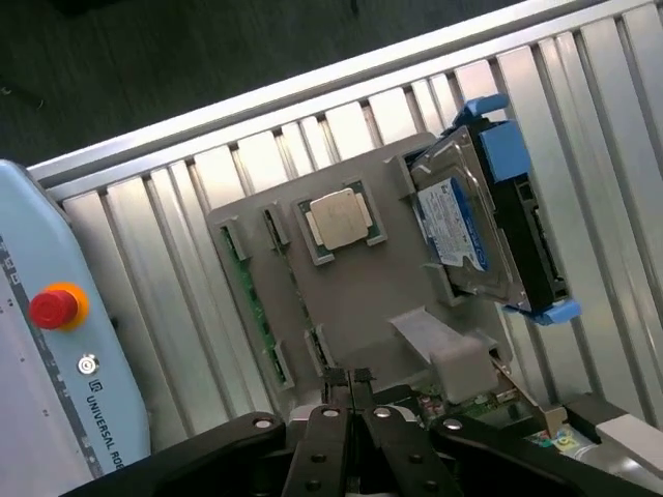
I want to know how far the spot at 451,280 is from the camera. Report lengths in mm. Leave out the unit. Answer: 316
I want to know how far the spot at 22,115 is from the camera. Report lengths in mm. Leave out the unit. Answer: 1163
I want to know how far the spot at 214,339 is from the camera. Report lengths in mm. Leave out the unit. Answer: 357
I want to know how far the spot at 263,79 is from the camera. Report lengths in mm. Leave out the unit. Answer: 1181
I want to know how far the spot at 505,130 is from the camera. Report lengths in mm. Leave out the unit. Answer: 198
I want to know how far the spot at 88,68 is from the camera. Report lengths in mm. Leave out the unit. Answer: 1167
